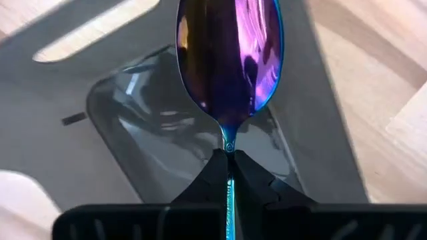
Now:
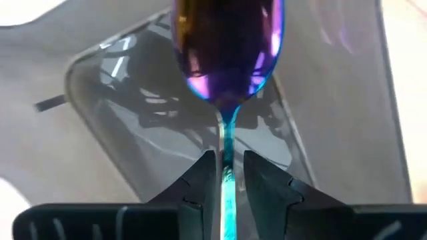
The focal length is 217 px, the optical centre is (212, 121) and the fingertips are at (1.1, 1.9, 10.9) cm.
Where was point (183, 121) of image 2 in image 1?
[187, 136]
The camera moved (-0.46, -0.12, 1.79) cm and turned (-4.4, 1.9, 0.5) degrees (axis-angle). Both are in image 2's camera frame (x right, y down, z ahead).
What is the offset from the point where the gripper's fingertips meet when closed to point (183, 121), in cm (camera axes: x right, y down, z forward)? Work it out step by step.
Match in image 1: (187, 136)
Lens distortion: small
With the camera's turn undone = (187, 136) rotated by (4.4, -1.9, -0.5) degrees = (180, 120)
Disparity in x = 180 - 183 = -3 px, too small to triangulate
Estimated depth ≈ 14.9 cm
Right of the camera = (x - centre x) × depth / focal length = (183 - 212) × 14.9 / 217 = -2.0 cm
Down from the camera = (y - centre y) × depth / focal length = (121 - 121) × 14.9 / 217 = 0.0 cm
Offset = (right, down, depth) - fingertips = (-2.0, 0.0, 14.9) - (1.1, 1.9, 10.9) = (-3.1, -1.9, 4.0) cm
If I closed now, would that point be between the fingertips? no
